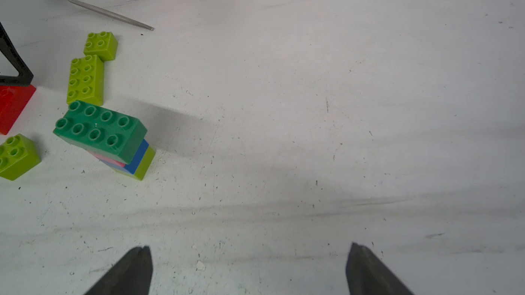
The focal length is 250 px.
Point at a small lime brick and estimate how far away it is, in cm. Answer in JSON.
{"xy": [14, 156], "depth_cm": 25.4}
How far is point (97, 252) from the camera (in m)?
0.229
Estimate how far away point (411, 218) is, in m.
0.228
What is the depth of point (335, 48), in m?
0.329
